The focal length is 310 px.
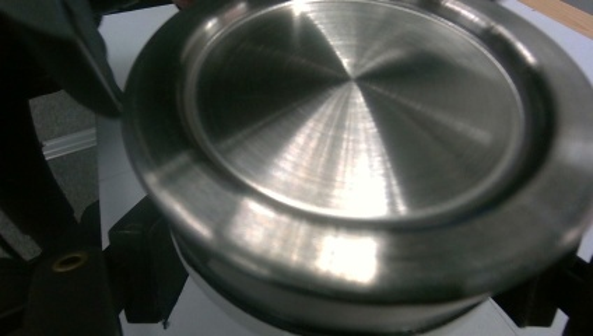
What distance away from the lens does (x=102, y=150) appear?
243 millimetres

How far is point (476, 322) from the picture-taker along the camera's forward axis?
0.165m

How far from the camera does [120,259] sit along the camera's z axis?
7.2 cm

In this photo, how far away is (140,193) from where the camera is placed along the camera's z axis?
21.8 cm

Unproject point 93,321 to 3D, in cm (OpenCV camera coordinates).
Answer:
(-3.6, 2.7, 5.3)

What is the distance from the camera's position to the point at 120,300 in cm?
7.2

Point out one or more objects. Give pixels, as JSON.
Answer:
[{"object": "lid", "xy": [350, 140]}]

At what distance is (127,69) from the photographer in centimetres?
30.6

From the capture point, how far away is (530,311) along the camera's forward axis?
0.074 meters

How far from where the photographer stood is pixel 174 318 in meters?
0.168
